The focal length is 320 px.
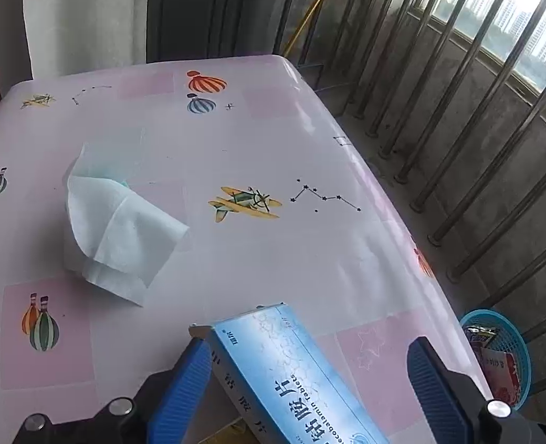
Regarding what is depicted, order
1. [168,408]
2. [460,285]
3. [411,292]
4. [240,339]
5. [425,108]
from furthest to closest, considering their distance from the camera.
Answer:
[425,108] → [460,285] → [411,292] → [240,339] → [168,408]

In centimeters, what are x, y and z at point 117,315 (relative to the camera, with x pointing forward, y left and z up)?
(23.5, 13.0, -7.2)

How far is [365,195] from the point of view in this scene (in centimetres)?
37.0

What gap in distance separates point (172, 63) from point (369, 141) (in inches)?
40.64

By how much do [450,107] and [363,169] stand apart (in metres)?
0.810

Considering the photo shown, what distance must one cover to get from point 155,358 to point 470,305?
995 mm

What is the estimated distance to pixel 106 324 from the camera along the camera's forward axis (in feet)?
0.747

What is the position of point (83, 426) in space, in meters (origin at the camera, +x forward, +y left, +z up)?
(0.063, 0.054, -0.053)

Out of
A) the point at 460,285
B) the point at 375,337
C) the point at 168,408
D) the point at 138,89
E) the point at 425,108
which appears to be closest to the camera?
the point at 168,408

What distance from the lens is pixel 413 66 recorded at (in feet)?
3.568

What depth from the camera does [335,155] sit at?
412mm

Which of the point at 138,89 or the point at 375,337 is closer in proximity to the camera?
the point at 375,337

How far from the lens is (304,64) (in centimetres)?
147.2

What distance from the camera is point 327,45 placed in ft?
5.080

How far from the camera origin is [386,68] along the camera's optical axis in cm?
125.6

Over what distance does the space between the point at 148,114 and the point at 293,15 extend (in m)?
1.324

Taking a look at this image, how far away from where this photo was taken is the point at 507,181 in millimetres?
812

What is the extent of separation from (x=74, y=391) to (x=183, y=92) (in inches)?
16.96

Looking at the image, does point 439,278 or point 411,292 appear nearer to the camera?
point 411,292

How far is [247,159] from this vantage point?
1.243 ft

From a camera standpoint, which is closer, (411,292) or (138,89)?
(411,292)

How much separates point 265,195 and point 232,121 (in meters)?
0.148

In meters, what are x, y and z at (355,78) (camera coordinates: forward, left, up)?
(1.481, -0.394, 0.739)
